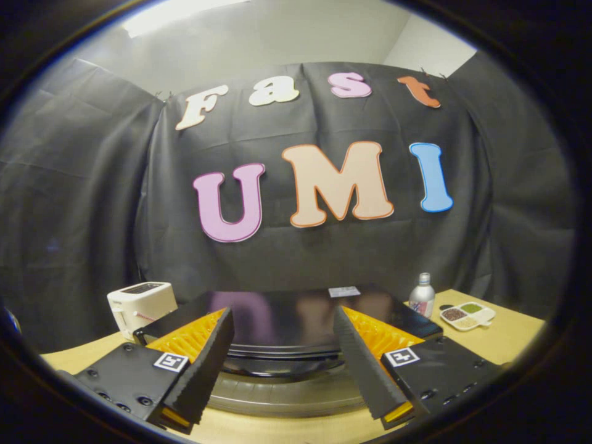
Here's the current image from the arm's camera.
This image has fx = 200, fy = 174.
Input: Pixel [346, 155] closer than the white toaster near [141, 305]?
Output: No.
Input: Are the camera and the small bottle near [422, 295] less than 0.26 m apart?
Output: No.
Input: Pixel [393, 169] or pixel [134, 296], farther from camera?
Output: Pixel [393, 169].
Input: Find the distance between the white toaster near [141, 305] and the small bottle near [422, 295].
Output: 0.695 m.
